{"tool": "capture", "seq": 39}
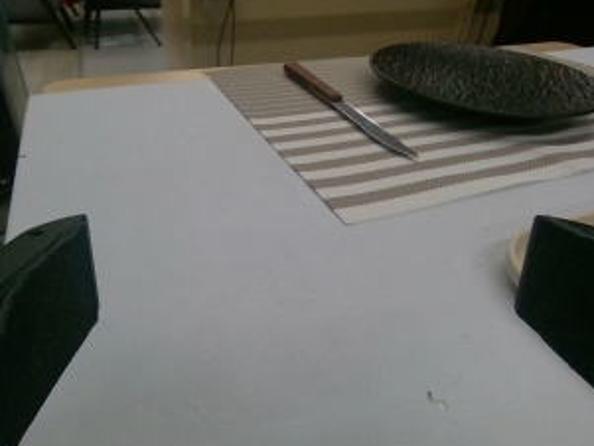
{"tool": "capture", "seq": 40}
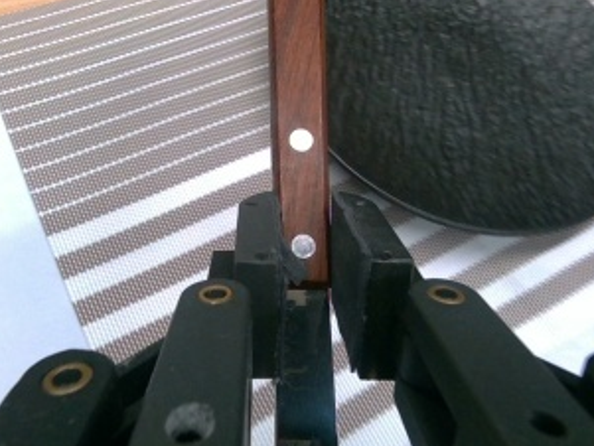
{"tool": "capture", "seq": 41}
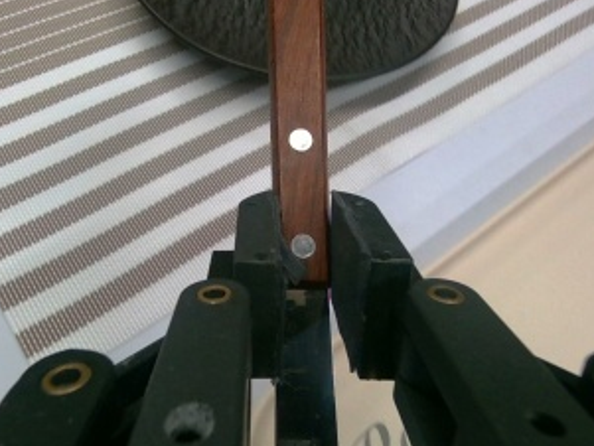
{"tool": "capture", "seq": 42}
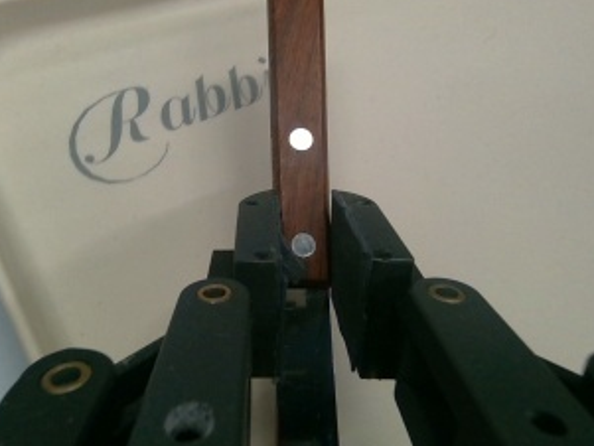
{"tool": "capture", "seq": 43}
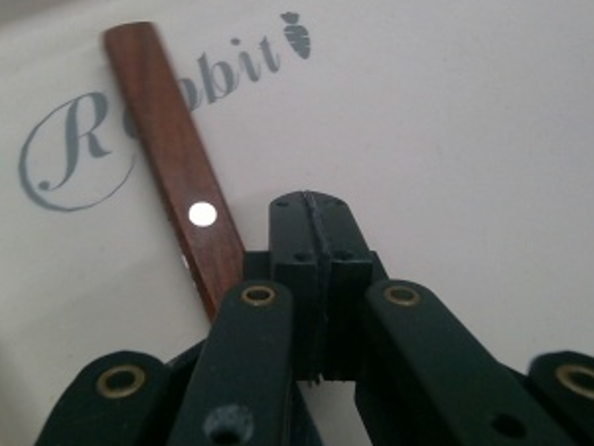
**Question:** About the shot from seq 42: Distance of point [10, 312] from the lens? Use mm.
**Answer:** 90 millimetres

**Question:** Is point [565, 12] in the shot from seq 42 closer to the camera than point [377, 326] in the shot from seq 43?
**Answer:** no

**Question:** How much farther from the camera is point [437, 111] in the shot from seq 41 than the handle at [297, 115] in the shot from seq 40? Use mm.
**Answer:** 159 millimetres

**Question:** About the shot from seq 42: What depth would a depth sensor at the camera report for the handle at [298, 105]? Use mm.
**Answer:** 100 millimetres

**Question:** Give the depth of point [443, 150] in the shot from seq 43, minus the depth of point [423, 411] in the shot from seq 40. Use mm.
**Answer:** 70 millimetres

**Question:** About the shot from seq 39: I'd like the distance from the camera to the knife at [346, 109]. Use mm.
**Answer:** 370 millimetres

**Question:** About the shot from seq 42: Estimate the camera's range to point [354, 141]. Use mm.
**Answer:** 160 millimetres

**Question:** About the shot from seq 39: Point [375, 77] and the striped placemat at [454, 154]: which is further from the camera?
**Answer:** point [375, 77]

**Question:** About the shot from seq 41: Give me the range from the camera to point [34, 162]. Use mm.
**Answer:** 197 millimetres

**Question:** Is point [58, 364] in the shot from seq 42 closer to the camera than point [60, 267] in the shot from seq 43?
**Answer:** yes

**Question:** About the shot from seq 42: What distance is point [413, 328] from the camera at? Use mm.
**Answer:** 73 millimetres

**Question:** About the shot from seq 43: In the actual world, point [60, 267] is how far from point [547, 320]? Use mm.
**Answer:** 135 millimetres

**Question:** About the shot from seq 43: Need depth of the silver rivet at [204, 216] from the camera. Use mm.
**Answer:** 102 millimetres

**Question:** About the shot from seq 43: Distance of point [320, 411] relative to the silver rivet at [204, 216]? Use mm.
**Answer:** 52 millimetres

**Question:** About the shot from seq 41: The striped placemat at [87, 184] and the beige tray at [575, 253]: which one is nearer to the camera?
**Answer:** the striped placemat

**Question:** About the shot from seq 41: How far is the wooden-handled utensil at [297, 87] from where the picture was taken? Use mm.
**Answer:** 101 millimetres

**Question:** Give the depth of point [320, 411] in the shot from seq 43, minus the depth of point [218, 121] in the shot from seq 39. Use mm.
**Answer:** -247 millimetres

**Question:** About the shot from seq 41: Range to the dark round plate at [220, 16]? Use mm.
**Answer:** 242 millimetres

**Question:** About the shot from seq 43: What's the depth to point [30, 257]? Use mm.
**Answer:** 99 millimetres

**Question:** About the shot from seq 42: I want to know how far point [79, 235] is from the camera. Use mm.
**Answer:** 114 millimetres

